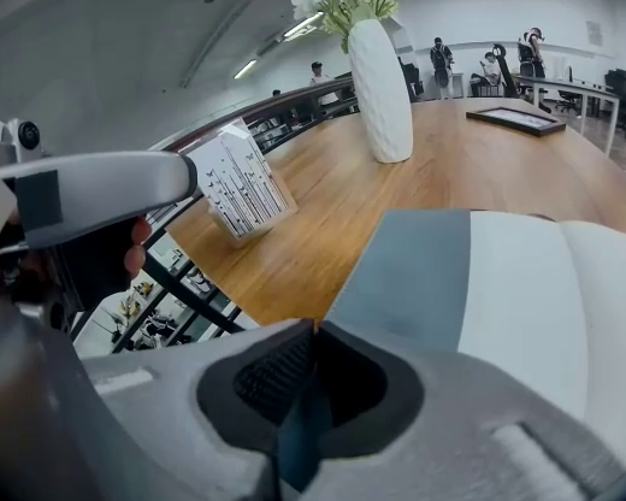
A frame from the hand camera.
Relative to the camera, the point at 432,154 sits at a depth of 0.232 metres.
distance from the point at 449,141 to the point at 291,328 is roughly 0.378 metres
The range from the camera to the point at 449,141 is 0.244 metres.
The depth offset of the point at 456,160 relative to the point at 291,328 is 0.102 metres.
The extra depth of the point at 217,100 over the point at 377,172 is 3.449 metres.
The camera's distance to the point at 324,189 comes out to 0.271 metres.
The estimated distance from the point at 432,154 to the point at 324,189 is 0.186 metres.
